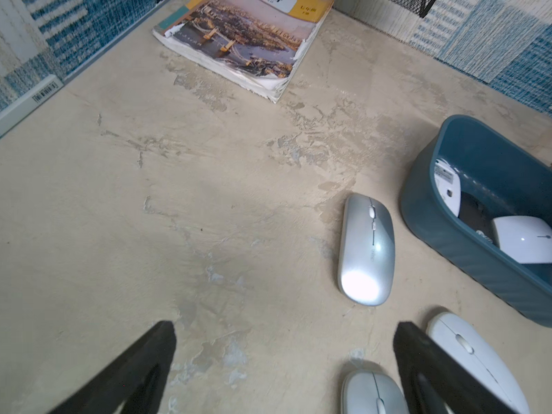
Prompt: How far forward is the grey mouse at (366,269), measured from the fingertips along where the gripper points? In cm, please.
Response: about 10.1 cm

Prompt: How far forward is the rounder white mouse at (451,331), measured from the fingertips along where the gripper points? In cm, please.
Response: about 8.1 cm

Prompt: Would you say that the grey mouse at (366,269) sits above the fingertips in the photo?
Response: yes

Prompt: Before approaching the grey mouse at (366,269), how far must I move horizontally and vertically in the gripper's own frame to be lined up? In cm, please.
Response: right 7.2 cm / down 6.0 cm

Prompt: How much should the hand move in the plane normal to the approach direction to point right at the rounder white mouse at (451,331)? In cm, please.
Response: right 15.5 cm / down 11.4 cm

